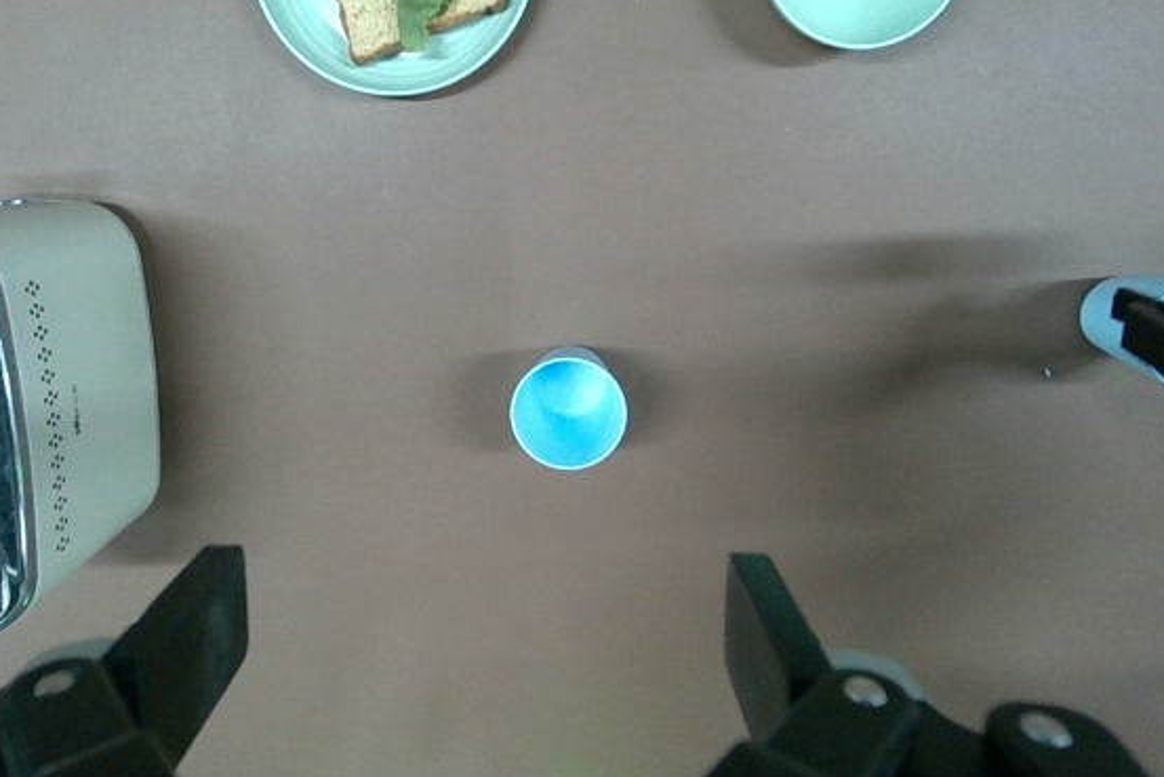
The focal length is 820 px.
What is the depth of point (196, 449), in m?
0.636
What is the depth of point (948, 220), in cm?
59.7
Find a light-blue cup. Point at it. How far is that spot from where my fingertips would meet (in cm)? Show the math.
Where the fingertips would meet: pixel (487, 597), depth ≈ 16.4 cm
Light-blue cup: pixel (567, 407), depth ≈ 61.3 cm
Forward = object depth - fingertip depth = 61.3 - 16.4 = 44.9 cm
Right of the fingertips ≈ 3.1 cm
Down from the fingertips ≈ 2.6 cm
Distance = √(forward² + right² + down²) = √(44.9² + 3.1² + 2.6²) = 45.1 cm
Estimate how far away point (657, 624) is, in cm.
65.1
